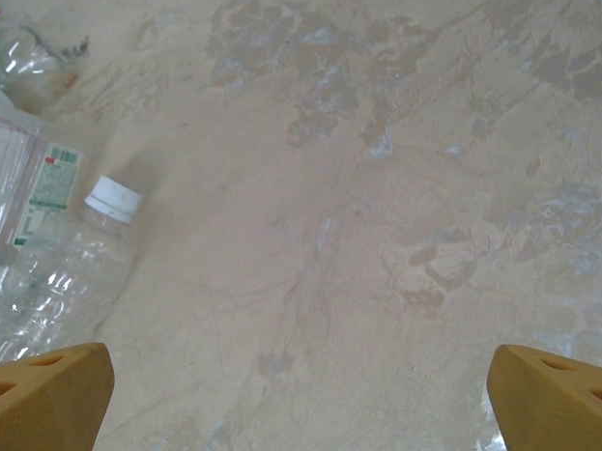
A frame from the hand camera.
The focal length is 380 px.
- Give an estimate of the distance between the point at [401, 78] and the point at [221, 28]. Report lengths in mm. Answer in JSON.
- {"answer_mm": 149}
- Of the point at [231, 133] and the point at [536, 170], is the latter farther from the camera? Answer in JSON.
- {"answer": false}
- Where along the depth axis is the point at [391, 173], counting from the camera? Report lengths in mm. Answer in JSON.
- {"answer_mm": 256}
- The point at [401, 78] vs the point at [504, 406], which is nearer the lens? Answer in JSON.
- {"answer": "point at [504, 406]"}
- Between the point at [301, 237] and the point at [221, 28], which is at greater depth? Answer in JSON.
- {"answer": "point at [221, 28]"}
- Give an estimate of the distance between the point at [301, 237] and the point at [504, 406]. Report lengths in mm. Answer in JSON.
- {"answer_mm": 180}
